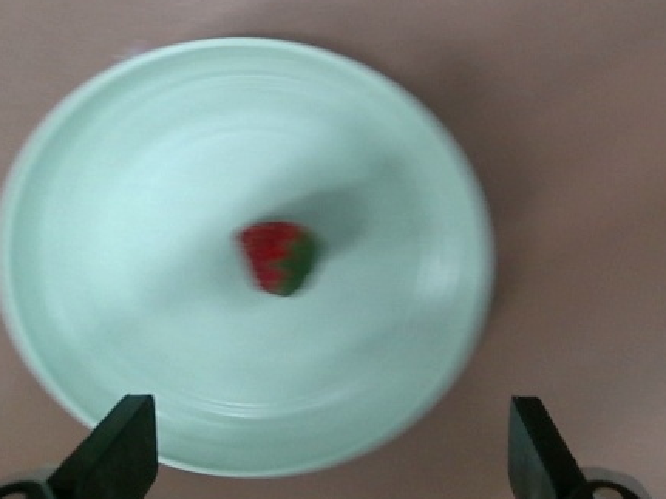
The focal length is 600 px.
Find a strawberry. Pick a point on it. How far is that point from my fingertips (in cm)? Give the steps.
Where the fingertips would meet: at (335, 409), depth: about 16.4 cm
Strawberry: at (280, 249), depth: about 24.6 cm
Ahead = object depth - fingertip depth = 24.6 - 16.4 = 8.2 cm
Right of the fingertips: about -2.7 cm
Down from the fingertips: about -3.5 cm
Total distance = sqrt(ahead^2 + right^2 + down^2) = sqrt(8.2^2 + (-2.7)^2 + (-3.5)^2) = 9.3 cm
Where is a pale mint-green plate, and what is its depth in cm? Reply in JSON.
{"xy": [198, 141], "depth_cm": 24.8}
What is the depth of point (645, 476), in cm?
33.0
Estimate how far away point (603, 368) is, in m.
0.307
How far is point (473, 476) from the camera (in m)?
0.320
